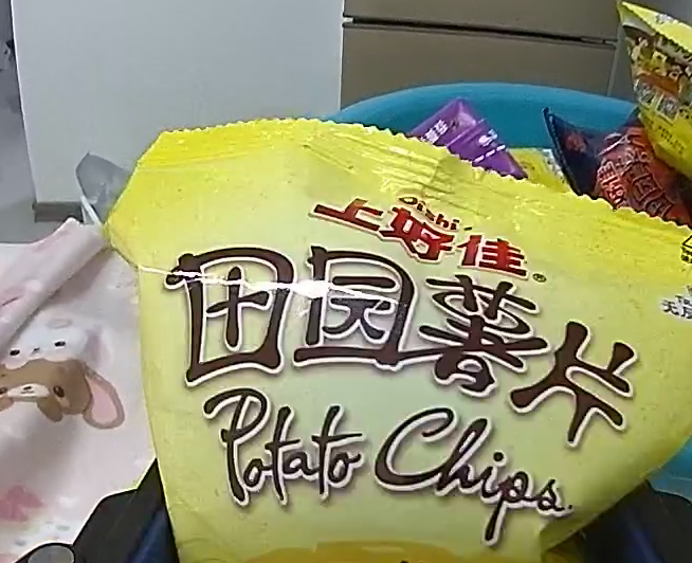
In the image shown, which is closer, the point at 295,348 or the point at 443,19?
the point at 295,348

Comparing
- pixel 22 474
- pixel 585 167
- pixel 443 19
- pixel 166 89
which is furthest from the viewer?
pixel 166 89

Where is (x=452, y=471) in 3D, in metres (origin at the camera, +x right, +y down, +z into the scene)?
(0.013, 0.024, 0.080)

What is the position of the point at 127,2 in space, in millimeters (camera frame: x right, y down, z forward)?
(-592, -732, 1547)

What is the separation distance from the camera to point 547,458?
0.079 meters

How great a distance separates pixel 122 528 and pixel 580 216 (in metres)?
0.086

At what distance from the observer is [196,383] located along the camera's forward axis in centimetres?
9.2

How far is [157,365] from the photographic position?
0.095m

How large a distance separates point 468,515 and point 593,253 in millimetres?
45

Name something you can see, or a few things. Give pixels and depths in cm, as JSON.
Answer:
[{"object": "tablecloth", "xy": [58, 459], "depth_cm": 26.0}, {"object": "potato chips bag", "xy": [397, 385], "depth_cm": 8.5}]

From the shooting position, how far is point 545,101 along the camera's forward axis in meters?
0.425

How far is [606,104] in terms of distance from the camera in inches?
16.92

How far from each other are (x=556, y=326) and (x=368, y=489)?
3.4 centimetres

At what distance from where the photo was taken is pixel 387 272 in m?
0.094

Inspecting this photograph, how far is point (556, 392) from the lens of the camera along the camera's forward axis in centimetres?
8.3

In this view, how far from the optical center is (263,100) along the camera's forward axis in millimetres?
1716

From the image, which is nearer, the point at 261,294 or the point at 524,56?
the point at 261,294

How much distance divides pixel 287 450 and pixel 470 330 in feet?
0.098
